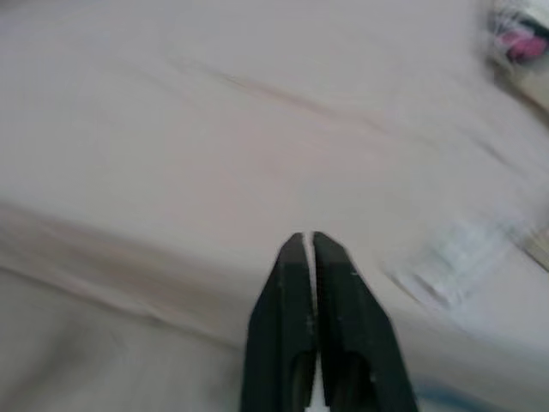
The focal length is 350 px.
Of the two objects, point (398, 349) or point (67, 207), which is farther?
point (67, 207)

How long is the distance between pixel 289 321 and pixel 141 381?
893 millimetres

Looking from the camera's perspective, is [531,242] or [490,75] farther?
[490,75]

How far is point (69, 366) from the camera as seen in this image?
802mm

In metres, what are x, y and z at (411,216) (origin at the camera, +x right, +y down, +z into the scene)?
(0.154, 0.015, 0.393)

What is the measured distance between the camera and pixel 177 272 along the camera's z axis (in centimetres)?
40.9

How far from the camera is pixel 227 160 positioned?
45.7 cm

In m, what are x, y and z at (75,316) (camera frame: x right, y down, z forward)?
(-0.472, 0.268, 0.830)

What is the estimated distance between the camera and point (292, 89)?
1.748ft

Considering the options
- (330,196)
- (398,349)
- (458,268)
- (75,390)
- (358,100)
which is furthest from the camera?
(75,390)

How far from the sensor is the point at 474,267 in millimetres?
355

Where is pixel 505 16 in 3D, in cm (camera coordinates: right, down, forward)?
(33.9, -27.2, 51.1)

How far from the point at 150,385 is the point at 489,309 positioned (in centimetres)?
75.2

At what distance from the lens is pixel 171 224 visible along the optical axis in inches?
16.04

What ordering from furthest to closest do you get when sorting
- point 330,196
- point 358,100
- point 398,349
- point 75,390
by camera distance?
point 75,390, point 358,100, point 330,196, point 398,349

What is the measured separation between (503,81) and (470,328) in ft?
1.221

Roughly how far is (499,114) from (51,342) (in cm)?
99.4

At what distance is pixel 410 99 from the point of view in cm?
50.9

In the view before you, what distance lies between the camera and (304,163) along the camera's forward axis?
17.64 inches

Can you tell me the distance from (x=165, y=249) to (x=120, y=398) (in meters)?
0.598

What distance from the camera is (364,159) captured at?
448 millimetres

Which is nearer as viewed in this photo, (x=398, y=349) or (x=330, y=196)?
(x=398, y=349)

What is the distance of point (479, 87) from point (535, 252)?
277 millimetres
